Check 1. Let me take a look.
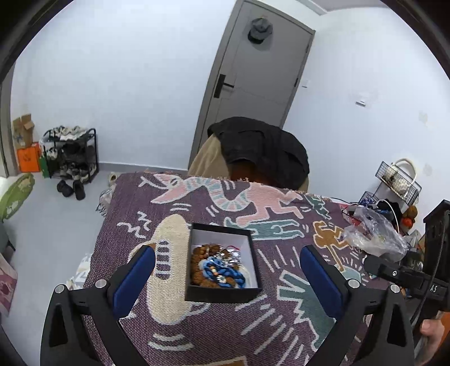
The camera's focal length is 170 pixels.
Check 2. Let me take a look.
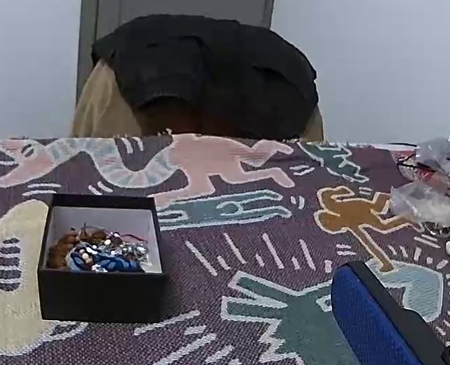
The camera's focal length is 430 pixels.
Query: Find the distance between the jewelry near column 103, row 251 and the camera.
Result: 0.383 metres
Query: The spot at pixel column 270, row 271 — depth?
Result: 0.454 metres
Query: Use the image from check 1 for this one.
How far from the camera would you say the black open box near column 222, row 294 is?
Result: 0.212 metres
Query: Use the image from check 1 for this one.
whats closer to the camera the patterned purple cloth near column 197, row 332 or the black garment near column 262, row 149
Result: the patterned purple cloth
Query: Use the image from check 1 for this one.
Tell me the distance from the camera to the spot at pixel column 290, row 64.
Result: 1.300 metres
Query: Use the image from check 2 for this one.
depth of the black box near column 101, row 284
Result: 0.323 metres
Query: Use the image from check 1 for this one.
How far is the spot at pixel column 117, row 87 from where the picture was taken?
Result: 1.100 metres
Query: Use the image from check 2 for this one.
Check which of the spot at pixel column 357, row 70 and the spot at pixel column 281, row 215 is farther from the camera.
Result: the spot at pixel column 357, row 70
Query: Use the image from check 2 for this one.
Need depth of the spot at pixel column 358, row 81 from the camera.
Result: 1.454 metres
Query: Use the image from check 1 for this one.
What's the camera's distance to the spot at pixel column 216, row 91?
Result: 1.379 metres
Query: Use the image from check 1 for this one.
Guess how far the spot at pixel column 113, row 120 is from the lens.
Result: 1.278 metres
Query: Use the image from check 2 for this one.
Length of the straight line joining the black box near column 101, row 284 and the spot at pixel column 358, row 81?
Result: 1.346 metres
